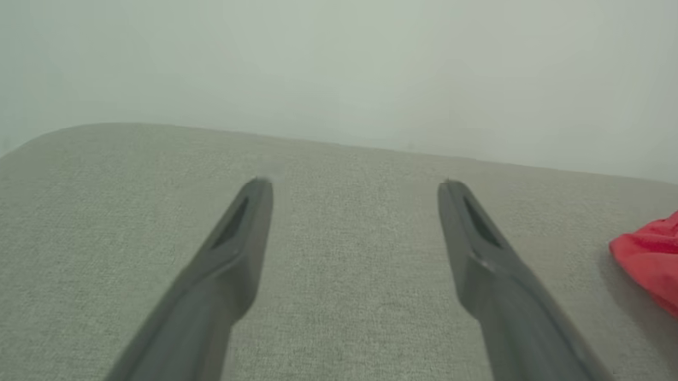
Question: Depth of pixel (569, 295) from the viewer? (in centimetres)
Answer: 29 cm.

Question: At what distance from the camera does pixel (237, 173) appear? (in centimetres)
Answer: Around 38 cm.

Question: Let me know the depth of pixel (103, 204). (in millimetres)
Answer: It's 328 mm away.

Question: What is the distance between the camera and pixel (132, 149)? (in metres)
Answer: That's 0.42 m.

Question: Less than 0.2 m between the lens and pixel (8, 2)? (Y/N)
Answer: N

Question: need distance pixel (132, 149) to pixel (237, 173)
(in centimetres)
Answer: About 12 cm apart.

